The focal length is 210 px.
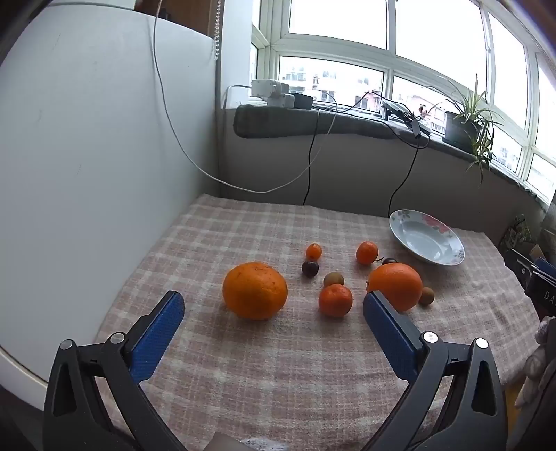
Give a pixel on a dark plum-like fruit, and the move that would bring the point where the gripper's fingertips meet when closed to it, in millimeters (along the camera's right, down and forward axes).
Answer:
(309,268), offset (50, 17, 161)

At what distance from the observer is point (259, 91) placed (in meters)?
0.491

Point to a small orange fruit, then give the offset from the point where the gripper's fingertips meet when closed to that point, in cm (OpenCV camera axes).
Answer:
(313,250), offset (6.0, -0.4, 18.6)

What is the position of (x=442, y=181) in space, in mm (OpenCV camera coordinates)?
(508, -148, 484)

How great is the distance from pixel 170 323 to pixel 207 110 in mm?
501

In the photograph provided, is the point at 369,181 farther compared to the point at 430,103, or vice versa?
the point at 430,103

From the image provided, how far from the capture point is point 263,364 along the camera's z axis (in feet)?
0.617

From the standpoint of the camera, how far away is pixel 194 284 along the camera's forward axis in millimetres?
268

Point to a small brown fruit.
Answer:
(426, 296)

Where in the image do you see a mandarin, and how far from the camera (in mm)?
[335,300], 225 mm

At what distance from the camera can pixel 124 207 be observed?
0.245 metres

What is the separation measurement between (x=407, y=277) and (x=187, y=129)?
45.6 cm

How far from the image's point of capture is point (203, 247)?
33.4cm

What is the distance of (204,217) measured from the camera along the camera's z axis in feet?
1.327

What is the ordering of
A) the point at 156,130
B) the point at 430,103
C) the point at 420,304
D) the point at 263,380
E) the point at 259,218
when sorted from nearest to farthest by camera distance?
1. the point at 263,380
2. the point at 420,304
3. the point at 156,130
4. the point at 259,218
5. the point at 430,103

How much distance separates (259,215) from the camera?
420mm

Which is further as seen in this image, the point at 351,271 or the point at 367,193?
the point at 367,193

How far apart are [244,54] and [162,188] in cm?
58.5

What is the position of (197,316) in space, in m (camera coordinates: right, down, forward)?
(-0.091, 0.102, 0.229)

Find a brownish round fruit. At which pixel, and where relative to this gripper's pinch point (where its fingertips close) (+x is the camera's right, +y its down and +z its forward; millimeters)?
(334, 279), offset (77, 28, 132)

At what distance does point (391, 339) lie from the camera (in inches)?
2.86

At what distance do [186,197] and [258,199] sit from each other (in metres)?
0.231
